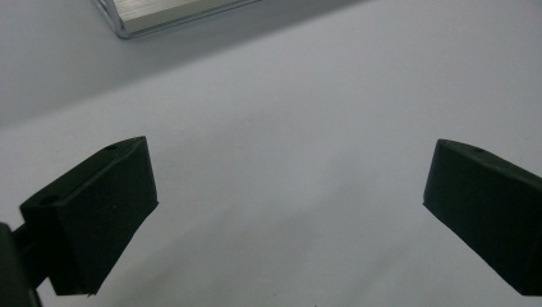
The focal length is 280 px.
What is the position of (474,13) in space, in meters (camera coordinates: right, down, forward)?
(0.194, -0.134, 0.262)

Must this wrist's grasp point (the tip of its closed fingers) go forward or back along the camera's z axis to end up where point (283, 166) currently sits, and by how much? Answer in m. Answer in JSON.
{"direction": "forward", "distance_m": 0.036}

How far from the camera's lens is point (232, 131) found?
0.16 metres

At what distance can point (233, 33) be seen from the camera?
210mm

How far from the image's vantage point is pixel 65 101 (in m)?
0.16

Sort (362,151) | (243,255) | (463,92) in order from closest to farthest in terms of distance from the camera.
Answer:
(243,255) < (362,151) < (463,92)

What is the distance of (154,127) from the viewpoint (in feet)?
0.51

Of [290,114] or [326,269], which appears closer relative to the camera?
[326,269]

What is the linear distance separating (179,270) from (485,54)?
0.27 metres

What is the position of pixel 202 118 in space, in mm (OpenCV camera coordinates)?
(-40, -21, 161)

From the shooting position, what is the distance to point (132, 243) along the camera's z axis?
118mm

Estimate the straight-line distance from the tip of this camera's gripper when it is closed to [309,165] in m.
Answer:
0.04

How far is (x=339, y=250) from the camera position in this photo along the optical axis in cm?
12.6

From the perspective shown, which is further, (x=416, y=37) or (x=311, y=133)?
(x=416, y=37)

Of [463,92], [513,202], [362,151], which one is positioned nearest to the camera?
[513,202]

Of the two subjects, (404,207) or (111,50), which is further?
(111,50)

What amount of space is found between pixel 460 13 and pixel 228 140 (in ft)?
0.85

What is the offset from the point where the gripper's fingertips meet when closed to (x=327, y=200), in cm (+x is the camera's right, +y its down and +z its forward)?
(1.9, 2.1, 2.8)

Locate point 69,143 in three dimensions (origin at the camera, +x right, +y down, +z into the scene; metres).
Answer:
(-0.105, -0.005, 0.143)

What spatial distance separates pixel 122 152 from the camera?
76 mm

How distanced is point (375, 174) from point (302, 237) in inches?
2.17

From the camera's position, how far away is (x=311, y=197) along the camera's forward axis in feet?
0.46

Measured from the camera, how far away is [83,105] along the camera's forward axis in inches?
6.22

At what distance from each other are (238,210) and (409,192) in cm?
9.0

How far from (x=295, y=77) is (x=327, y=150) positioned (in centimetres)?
6.1

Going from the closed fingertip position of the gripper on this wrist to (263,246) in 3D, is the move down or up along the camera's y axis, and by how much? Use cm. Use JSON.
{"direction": "down", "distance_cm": 3.9}

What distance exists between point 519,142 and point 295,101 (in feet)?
0.47
